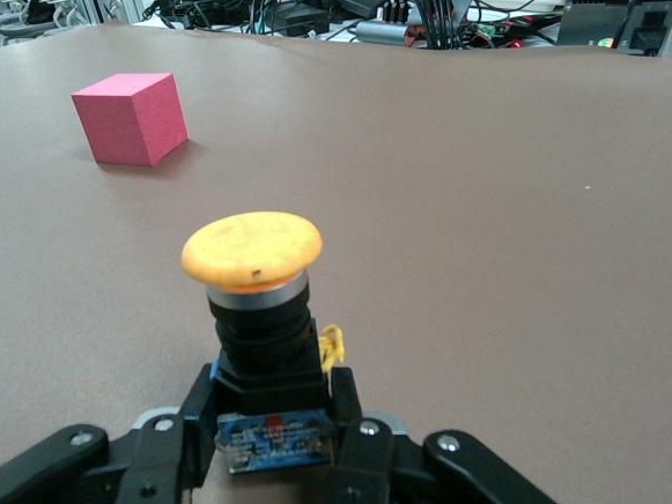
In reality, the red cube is 0.080 m wide.
